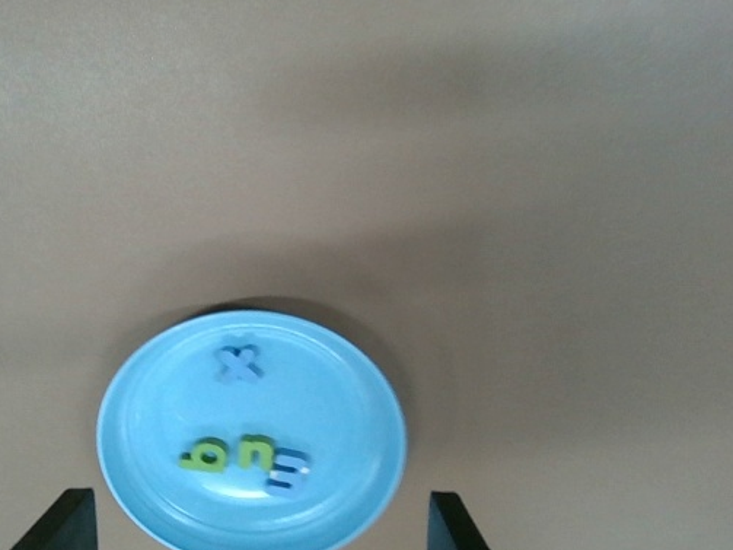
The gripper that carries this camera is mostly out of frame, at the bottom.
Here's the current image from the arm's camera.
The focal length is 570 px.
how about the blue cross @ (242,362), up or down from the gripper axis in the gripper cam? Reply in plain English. Up, in the camera frame.
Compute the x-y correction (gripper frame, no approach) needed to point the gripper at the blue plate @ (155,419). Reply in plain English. It's 8.6 cm to the left and 3.1 cm down.
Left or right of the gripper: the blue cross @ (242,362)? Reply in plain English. From what I can see, left.
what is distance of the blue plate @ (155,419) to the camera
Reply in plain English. 38.2 cm, roughly.
